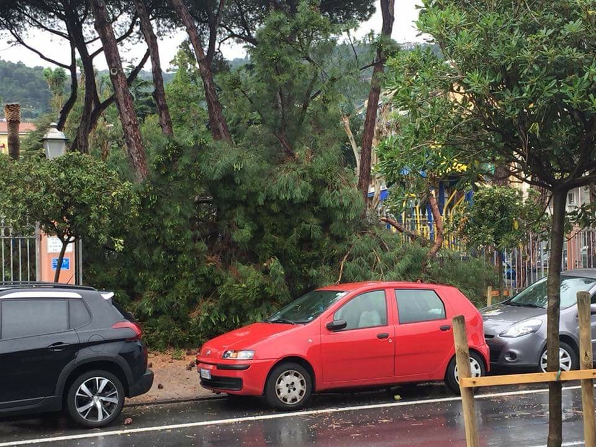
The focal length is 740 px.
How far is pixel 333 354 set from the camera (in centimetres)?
940

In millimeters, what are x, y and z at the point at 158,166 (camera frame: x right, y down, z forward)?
(-2576, -1057, 13625)

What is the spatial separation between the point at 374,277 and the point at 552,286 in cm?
872

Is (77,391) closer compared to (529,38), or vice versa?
(529,38)

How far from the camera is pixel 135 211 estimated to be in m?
12.3

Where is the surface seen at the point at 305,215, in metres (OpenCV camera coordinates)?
(0.14, -0.15, 14.30)

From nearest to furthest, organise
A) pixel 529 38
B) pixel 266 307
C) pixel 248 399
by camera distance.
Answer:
pixel 529 38
pixel 248 399
pixel 266 307

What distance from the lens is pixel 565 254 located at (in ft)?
62.8

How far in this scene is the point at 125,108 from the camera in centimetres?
1479

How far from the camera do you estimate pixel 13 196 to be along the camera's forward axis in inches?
421

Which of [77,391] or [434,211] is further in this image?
[434,211]

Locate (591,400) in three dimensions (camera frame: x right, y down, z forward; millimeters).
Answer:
(2063, 1244, 5195)

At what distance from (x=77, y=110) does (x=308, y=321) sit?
77.2ft

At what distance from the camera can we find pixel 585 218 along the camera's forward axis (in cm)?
641

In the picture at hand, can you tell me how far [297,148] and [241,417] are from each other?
271 inches

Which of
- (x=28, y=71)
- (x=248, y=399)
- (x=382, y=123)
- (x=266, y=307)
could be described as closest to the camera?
(x=248, y=399)

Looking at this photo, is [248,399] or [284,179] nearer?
[248,399]

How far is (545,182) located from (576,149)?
1.16 ft

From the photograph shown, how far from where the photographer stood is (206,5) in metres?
18.0

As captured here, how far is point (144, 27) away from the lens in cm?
1639

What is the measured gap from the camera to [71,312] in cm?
870

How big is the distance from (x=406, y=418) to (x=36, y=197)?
5.98 m

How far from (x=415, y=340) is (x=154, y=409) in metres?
3.56
